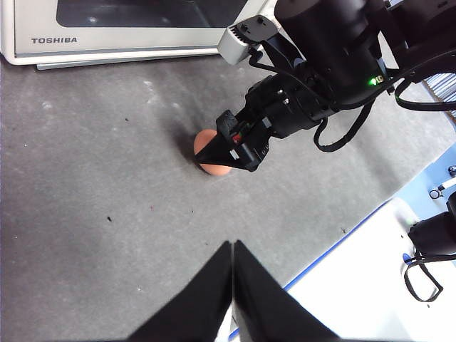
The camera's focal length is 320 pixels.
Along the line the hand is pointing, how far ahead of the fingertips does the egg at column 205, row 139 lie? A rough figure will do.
Roughly 26 cm.
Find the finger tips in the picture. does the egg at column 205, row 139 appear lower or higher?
Higher.
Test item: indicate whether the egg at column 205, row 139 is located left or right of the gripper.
Left.
